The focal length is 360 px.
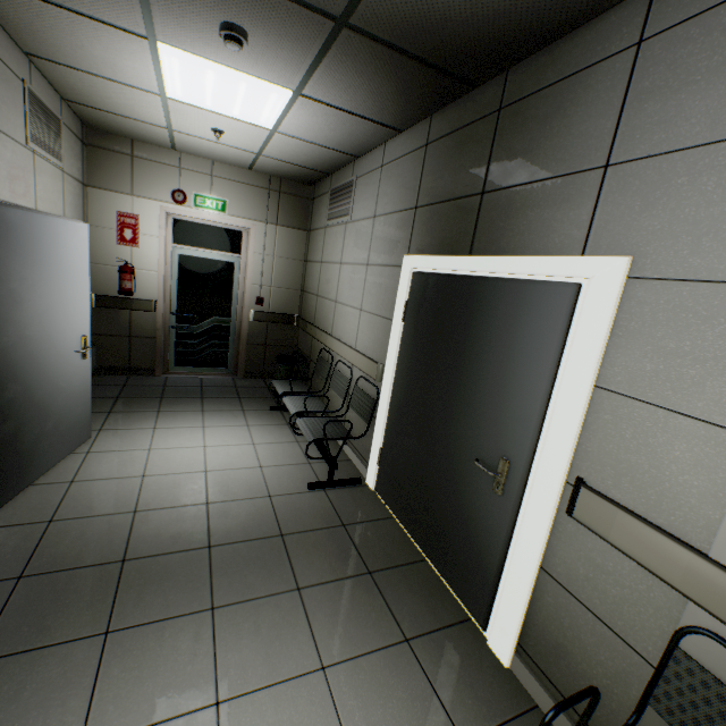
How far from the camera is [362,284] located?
13.1 feet

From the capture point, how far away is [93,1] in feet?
7.07

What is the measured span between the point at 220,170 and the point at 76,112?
1693 millimetres

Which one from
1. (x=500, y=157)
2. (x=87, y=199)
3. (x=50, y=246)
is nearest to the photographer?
(x=500, y=157)

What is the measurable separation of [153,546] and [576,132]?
11.4 ft

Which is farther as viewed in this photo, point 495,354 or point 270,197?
point 270,197

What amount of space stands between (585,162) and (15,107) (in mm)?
4107

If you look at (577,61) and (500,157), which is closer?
(577,61)

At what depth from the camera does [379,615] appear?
2188 millimetres

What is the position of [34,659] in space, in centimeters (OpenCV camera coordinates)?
(-153, 138, 169)

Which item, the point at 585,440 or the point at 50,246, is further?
the point at 50,246

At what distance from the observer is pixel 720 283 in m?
1.28

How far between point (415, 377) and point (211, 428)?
2.66 meters

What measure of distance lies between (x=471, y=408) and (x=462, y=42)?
2103 millimetres

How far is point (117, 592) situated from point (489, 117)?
3661 millimetres

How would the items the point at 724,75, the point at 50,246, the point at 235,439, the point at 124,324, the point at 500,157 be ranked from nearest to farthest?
the point at 724,75, the point at 500,157, the point at 50,246, the point at 235,439, the point at 124,324

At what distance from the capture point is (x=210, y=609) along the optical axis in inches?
81.1

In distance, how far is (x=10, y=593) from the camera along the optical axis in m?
1.98

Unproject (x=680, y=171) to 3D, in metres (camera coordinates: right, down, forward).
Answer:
(1.22, -0.74, 1.40)

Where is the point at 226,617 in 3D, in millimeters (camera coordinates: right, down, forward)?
(-764, 1424, 2029)

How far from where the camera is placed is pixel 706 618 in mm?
1253

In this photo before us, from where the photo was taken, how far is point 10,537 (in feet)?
7.67

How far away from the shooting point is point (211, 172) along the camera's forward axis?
533 centimetres
